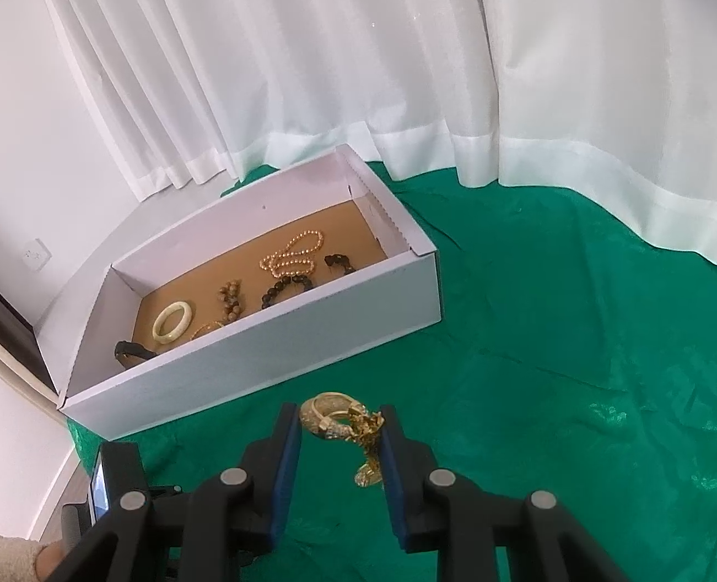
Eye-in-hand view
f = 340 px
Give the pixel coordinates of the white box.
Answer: <254, 349>
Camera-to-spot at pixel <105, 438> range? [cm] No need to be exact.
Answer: about 34 cm
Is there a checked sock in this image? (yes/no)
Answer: no
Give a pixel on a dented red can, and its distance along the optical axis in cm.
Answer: can't see any dented red can
